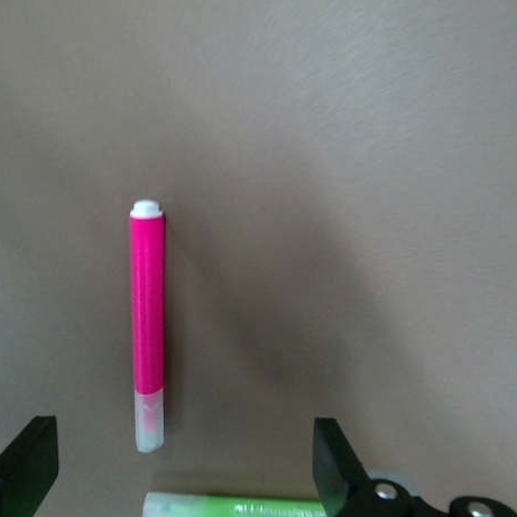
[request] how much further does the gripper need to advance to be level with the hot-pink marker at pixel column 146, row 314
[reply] 5.3 centimeters.
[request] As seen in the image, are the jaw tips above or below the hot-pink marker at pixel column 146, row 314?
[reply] Below.
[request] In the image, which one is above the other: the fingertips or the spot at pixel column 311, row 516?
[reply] The fingertips.
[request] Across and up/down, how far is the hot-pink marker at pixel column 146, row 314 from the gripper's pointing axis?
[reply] Left 2.3 centimeters / up 3.2 centimeters.
